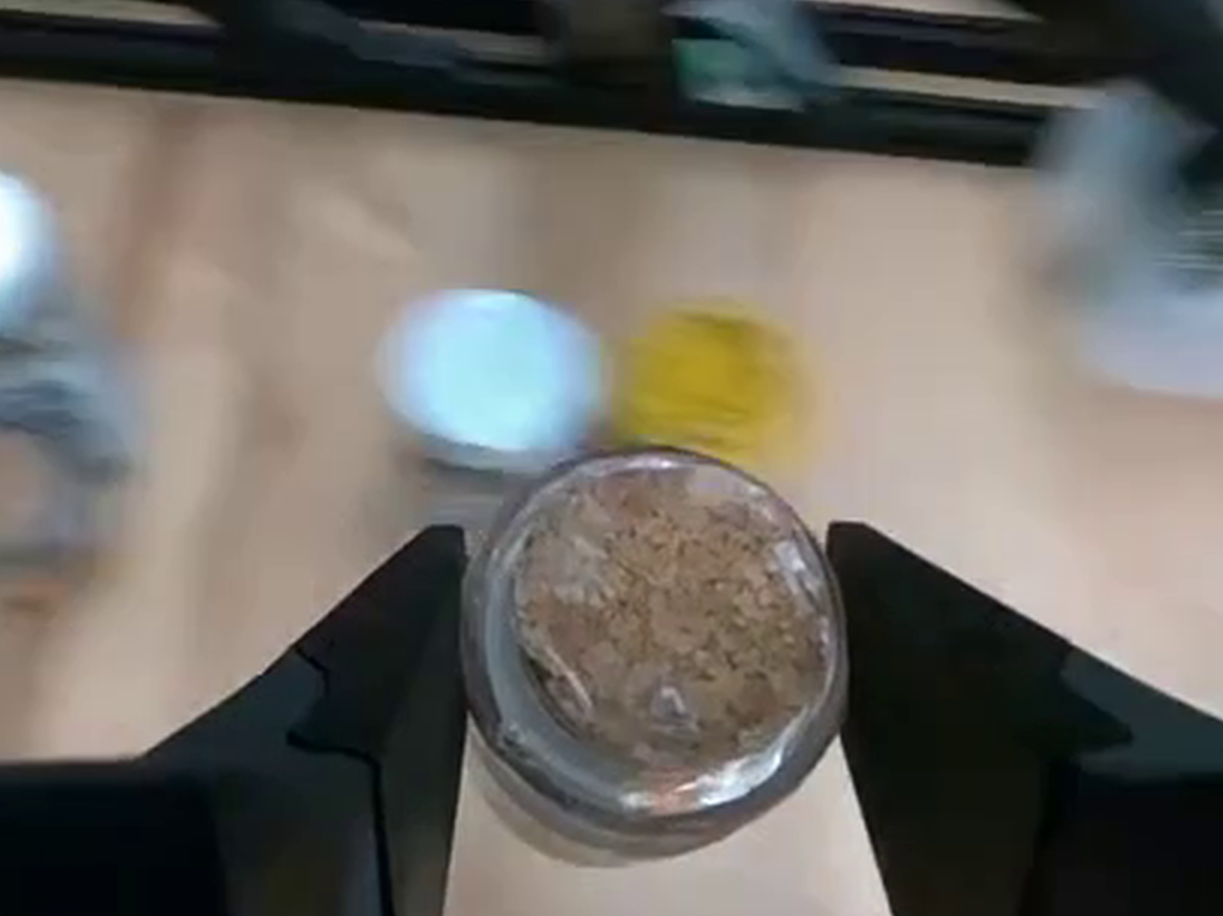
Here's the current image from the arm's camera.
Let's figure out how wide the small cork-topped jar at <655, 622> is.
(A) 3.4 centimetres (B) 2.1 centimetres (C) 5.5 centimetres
A

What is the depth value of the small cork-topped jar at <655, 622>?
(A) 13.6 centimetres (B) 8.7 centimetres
B

